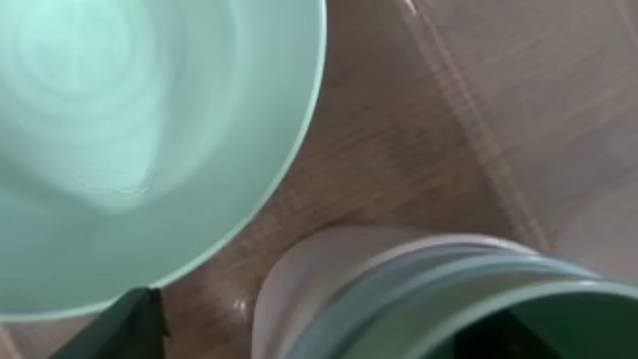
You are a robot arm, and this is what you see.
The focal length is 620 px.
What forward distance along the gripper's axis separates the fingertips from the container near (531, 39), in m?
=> Approx. 0.125 metres.
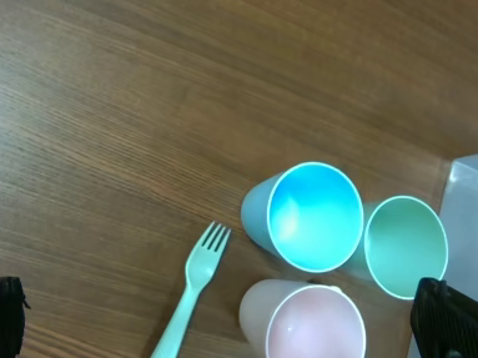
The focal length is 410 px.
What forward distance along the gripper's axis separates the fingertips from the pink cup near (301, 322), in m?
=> Approx. 0.139 metres.
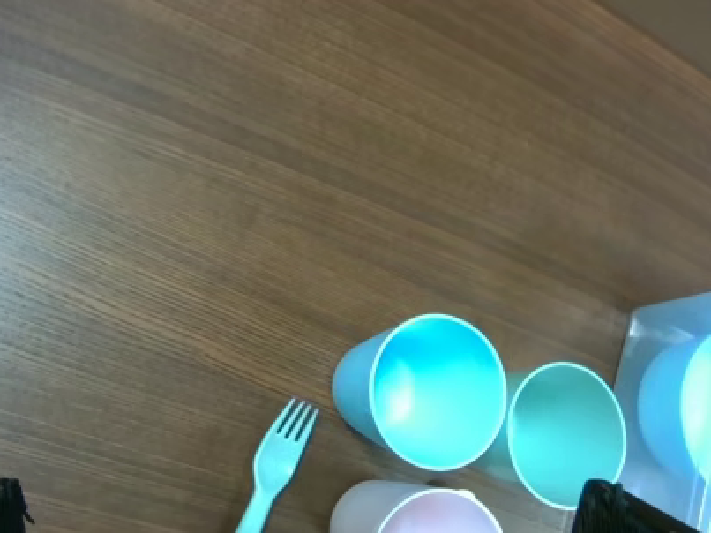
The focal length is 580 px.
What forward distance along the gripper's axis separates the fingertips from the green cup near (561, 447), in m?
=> Approx. 0.192 metres.
